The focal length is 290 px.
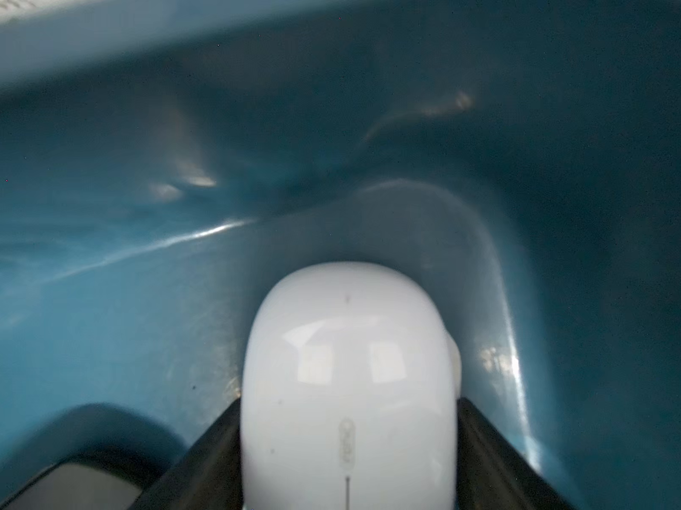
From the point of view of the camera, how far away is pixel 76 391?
0.101 meters

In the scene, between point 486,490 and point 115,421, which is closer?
point 486,490

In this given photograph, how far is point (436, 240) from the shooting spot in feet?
0.313

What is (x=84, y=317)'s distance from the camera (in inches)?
3.81

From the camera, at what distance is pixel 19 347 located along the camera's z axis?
0.320 ft

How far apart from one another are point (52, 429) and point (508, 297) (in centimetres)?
16.1

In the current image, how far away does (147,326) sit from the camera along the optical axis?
9.8 centimetres

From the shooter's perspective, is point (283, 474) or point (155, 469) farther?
point (155, 469)

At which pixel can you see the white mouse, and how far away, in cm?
(346, 349), 7.2 cm

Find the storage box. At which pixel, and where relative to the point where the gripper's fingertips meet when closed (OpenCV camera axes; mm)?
(135, 273), offset (-71, -43, -1)

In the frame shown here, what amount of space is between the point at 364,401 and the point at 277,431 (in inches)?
0.86

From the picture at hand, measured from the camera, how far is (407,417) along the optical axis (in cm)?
7.0

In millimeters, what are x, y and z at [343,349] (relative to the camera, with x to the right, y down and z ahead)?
(1, 22, 72)

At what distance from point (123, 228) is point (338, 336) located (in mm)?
72

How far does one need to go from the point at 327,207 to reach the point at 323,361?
4.5 centimetres

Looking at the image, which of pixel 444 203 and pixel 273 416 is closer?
pixel 273 416

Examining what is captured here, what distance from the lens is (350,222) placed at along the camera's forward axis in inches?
3.72

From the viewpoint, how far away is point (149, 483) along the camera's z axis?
96 millimetres

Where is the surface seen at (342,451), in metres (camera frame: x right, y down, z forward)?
(0.001, 0.044, 0.069)
